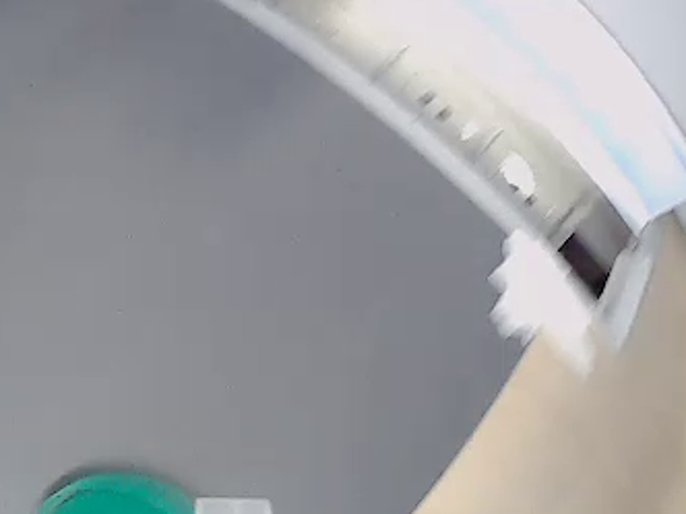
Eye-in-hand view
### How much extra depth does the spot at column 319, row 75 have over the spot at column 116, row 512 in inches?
2.5 inches

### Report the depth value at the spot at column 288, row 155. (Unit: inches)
10.6 inches

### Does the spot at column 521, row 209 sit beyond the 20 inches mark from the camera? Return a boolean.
false

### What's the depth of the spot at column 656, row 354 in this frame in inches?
12.8 inches

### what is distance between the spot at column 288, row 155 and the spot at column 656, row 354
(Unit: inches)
11.2 inches

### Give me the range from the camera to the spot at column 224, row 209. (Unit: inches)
10.1 inches

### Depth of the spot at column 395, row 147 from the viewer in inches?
11.2 inches

